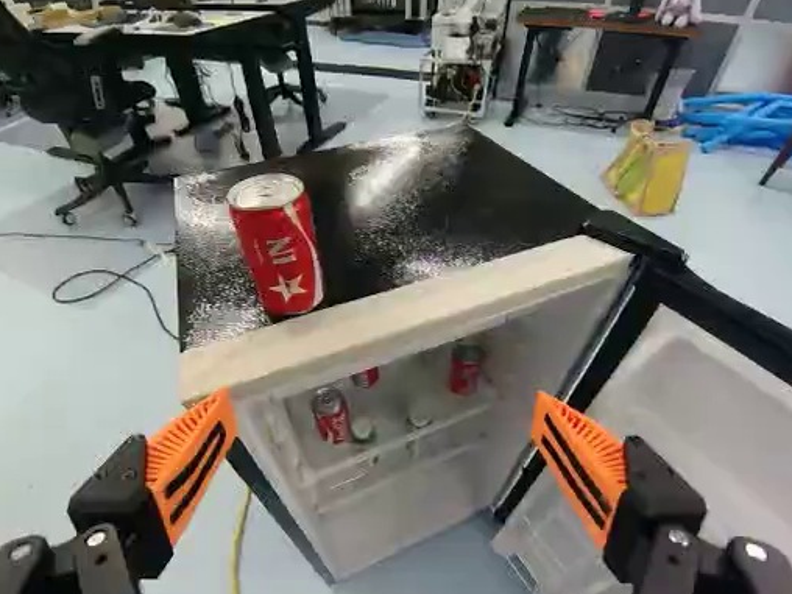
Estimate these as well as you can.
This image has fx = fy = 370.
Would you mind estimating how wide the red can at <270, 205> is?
approximately 2.2 inches

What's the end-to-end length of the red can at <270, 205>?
approximately 4.5 inches

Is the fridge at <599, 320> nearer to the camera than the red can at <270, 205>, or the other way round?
the red can

